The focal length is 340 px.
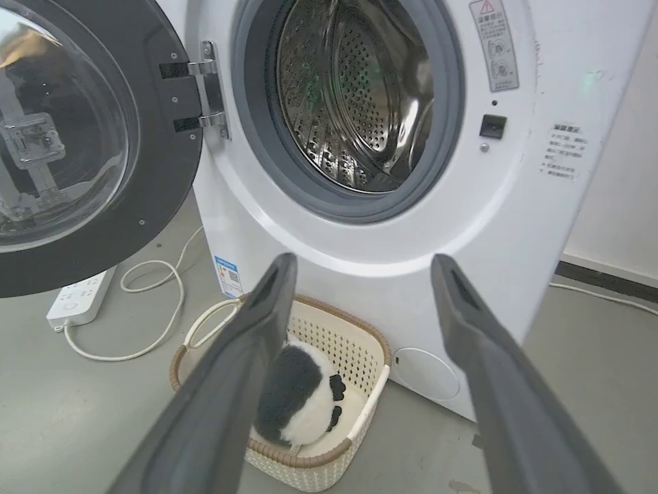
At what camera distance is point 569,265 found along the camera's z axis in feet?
2.72

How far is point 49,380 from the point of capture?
0.67 meters

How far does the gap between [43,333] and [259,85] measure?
744 millimetres

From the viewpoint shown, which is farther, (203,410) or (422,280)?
(422,280)

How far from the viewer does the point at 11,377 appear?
681 mm

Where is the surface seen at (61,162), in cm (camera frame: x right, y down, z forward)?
(-32.6, -10.3, 42.4)

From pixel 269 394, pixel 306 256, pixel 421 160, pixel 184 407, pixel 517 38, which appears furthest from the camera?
pixel 306 256

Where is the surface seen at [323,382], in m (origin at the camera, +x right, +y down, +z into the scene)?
(-0.008, 0.200, 0.502)

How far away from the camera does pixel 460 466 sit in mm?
504

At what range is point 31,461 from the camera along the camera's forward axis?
54.4 centimetres

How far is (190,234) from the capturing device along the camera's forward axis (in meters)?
1.11

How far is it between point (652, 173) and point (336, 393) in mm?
781

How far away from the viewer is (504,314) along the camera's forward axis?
39.6 centimetres

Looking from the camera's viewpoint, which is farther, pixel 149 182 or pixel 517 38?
pixel 149 182

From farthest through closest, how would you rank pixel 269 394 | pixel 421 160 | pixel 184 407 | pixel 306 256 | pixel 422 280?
pixel 306 256, pixel 269 394, pixel 422 280, pixel 421 160, pixel 184 407

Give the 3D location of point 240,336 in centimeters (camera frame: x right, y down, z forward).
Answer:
(-2.1, 2.1, 8.2)

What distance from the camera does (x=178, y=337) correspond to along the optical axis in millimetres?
750

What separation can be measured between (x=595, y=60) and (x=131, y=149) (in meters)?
0.51

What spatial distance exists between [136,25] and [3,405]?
70.1 centimetres

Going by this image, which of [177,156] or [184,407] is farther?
[177,156]

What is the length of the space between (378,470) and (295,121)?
580 millimetres

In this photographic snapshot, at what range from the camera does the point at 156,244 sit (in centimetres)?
107.5

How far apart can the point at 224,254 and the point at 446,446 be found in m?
0.54
